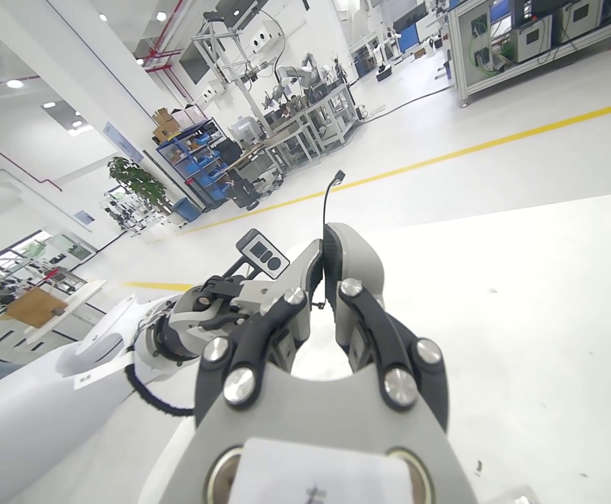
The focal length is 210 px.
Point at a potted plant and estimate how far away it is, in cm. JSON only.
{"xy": [136, 182], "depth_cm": 451.9}
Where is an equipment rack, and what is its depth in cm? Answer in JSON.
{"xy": [520, 43], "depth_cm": 213.0}
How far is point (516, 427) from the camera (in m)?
0.216
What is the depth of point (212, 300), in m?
0.185
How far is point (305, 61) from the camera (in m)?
3.815
